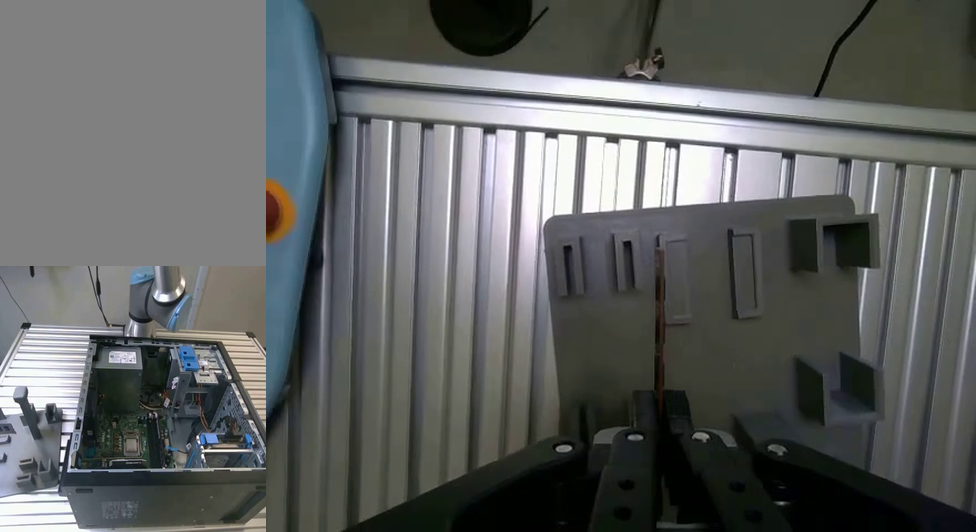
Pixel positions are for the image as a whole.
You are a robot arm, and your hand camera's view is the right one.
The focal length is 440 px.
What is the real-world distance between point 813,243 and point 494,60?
101.2 cm

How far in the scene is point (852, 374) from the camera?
284mm

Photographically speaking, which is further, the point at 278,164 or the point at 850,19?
the point at 850,19

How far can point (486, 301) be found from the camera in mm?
287

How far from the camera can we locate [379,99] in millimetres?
275

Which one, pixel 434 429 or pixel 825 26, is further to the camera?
pixel 825 26

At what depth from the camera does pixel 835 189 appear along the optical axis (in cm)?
29.5

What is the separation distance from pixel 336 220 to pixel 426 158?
0.07 meters

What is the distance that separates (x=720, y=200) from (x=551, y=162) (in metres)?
0.11

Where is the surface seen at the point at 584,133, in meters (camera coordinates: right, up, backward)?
(-0.024, 0.089, -0.284)

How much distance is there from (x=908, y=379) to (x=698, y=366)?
0.507ft

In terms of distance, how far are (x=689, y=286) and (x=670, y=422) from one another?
15.8cm

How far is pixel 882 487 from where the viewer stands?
0.297 ft

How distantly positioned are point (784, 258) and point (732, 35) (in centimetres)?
97.2

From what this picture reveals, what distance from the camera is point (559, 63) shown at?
1045 mm

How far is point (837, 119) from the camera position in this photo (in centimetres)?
28.9

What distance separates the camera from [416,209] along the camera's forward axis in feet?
0.92

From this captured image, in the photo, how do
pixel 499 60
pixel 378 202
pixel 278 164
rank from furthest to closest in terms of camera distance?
pixel 499 60 > pixel 378 202 > pixel 278 164

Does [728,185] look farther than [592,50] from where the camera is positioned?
No

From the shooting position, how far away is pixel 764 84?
1.07 metres

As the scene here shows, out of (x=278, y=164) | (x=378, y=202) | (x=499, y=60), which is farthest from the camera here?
(x=499, y=60)

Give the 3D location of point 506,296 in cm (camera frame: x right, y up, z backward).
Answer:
(-7.6, -1.7, -28.7)

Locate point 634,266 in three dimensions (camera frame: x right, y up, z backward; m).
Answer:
(0.008, 0.003, -0.276)
